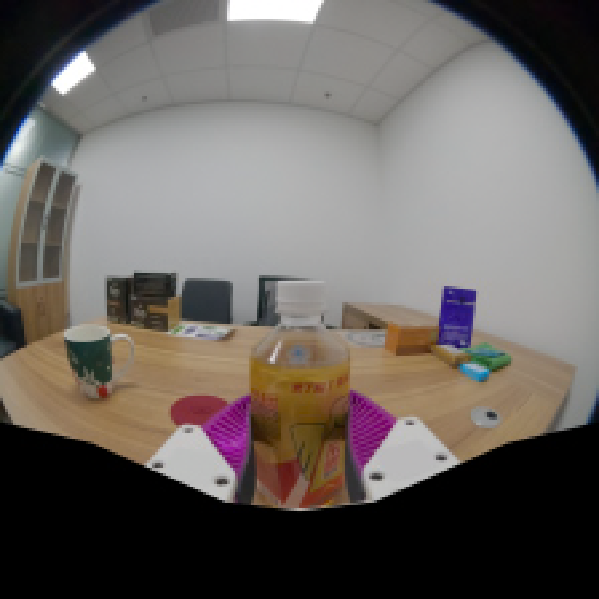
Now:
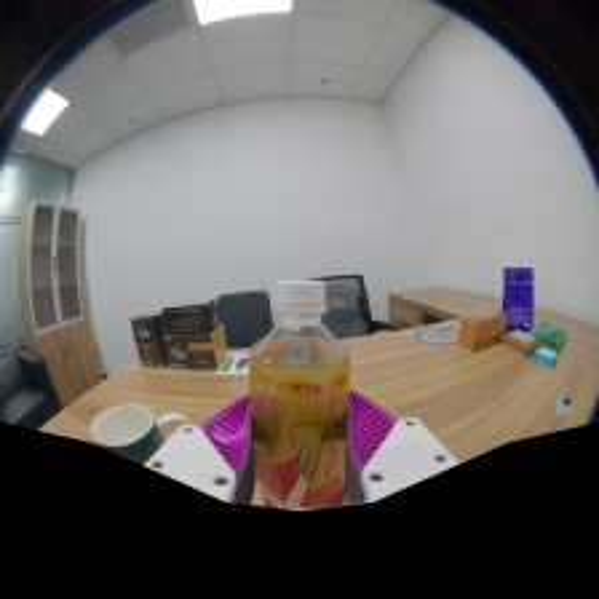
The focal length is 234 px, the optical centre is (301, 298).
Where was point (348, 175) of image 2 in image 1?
[329, 187]
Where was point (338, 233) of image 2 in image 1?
[307, 240]
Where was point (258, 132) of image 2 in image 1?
[254, 132]
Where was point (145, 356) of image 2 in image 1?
[112, 312]
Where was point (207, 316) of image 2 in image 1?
[168, 283]
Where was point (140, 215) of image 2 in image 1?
[131, 189]
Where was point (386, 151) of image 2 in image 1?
[371, 170]
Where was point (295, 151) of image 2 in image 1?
[284, 156]
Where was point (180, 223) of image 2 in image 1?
[165, 204]
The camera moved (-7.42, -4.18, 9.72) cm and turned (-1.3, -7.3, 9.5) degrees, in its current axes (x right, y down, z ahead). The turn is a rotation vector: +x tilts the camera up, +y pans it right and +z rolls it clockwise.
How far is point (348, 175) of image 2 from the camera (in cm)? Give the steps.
In image 1: (329, 187)
Lens distortion: too large to triangulate
Estimated depth: about 164.3 cm
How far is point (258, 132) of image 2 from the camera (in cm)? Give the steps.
In image 1: (254, 132)
Lens distortion: too large to triangulate
Estimated depth: about 154.3 cm
